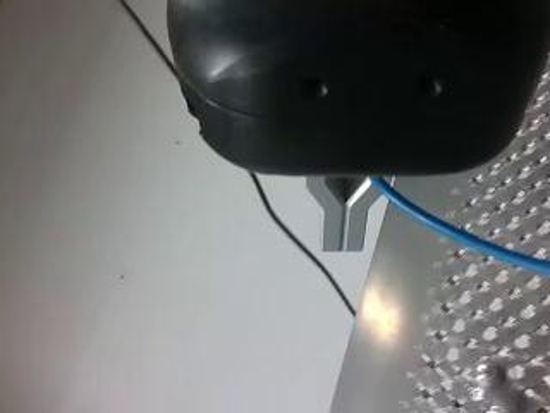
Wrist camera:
Estimate depth: the spot at pixel [86, 107]. Roughly is fine. Don't use digits. -> One hundred seventy-five centimetres.
Please tell me the depth of the spot at pixel [35, 140] as seen from the camera. Roughly is fine. Don't use digits. -> One hundred eighty centimetres.
How far is the spot at pixel [446, 288] from where the picture was taken? Roughly is fine. Don't use digits. -> Thirty-six centimetres.
Distance, the spot at pixel [7, 363] to the spot at pixel [332, 360]? Roughly is fine. Don't use digits. -> Ninety-four centimetres.
Need the closer of the spot at pixel [351, 384] and the spot at pixel [332, 360] to the camera. -> The spot at pixel [351, 384].
Distance of the spot at pixel [7, 363] from the lens? Roughly is fine. Don't use digits. -> One hundred forty-seven centimetres.
